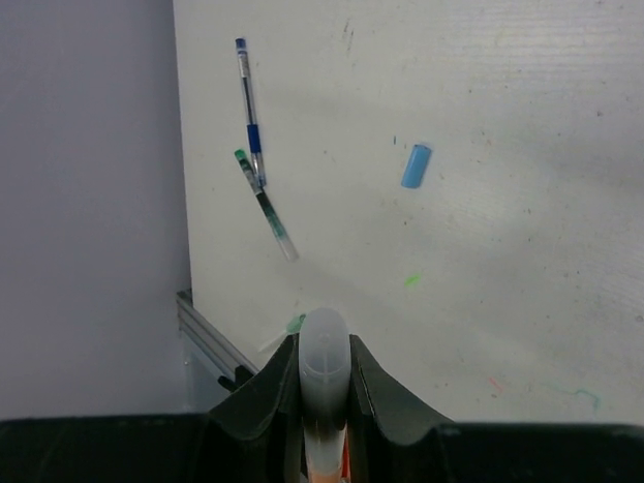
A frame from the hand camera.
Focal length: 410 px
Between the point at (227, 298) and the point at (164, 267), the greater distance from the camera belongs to the point at (164, 267).
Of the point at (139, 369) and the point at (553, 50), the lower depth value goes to the point at (553, 50).
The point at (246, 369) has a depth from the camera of 574 millimetres.
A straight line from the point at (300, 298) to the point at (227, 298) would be 175 millimetres long.
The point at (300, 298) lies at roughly 452 millimetres from the camera.
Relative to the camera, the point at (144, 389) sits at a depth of 754 millimetres.
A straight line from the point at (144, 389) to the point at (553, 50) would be 801 millimetres long.
